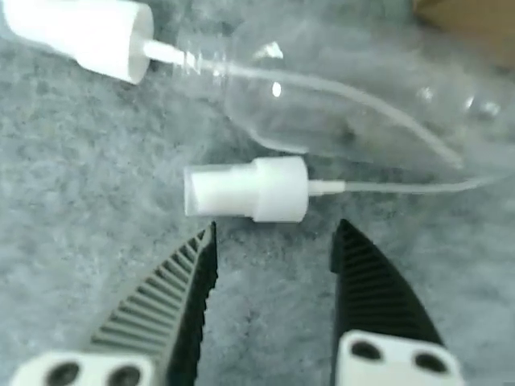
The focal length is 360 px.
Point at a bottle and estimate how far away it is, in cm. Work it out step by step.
Position in the image: (383, 96)
Edge pixels: (336, 156), (355, 24)
Span in pixels = √((355 − 336)² + (156 − 24)²) = 133 px
Physical span ≈ 4.4 cm
Depth = focal length × physical span / span in pixels = 360 × 4.4 / 133 = 11.9 cm
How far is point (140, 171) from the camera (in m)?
0.131
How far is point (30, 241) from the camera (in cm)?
13.6
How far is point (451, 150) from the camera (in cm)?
13.4
